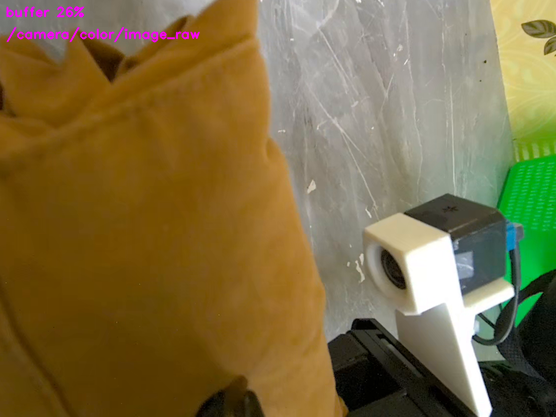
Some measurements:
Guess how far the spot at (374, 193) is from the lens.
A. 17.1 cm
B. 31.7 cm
B. 31.7 cm
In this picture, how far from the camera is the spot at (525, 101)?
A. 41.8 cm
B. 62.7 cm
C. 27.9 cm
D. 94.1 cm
B. 62.7 cm
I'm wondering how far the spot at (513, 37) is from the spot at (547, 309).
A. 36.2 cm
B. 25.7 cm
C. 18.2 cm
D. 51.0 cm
D. 51.0 cm
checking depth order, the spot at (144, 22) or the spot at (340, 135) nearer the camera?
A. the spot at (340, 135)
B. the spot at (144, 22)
B. the spot at (144, 22)
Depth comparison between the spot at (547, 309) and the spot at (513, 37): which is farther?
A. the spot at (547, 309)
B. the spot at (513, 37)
B. the spot at (513, 37)
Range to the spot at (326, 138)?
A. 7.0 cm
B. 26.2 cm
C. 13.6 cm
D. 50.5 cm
B. 26.2 cm
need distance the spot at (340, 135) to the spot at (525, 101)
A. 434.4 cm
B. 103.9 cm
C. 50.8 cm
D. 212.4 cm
C. 50.8 cm
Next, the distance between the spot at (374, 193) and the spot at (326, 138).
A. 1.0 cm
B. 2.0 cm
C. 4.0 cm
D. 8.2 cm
D. 8.2 cm
